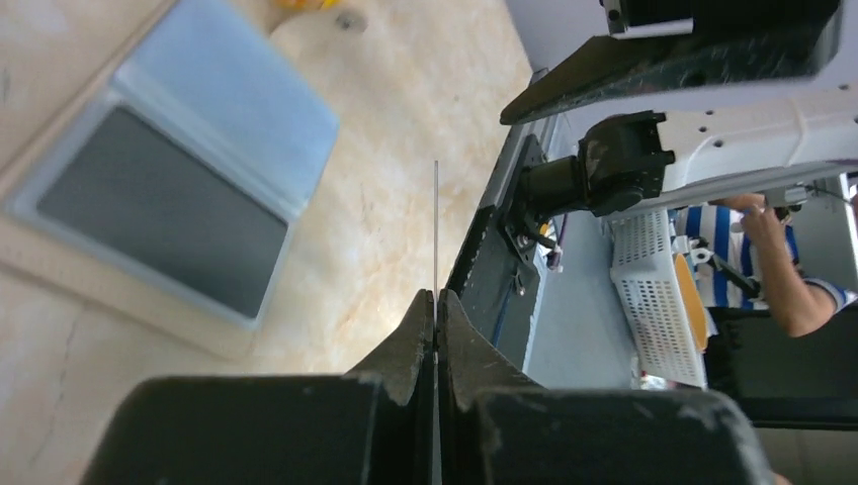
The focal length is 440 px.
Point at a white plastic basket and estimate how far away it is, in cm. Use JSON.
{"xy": [641, 268], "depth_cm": 74.5}
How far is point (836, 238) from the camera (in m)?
0.911
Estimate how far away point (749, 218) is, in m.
1.411
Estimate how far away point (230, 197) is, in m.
0.193
